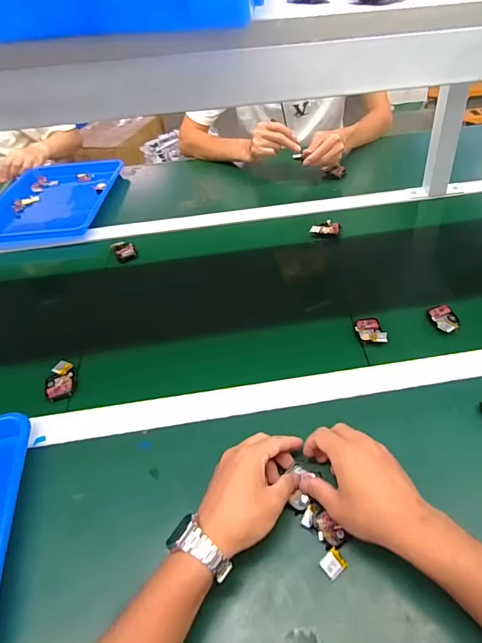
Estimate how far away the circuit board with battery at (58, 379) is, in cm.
56.7
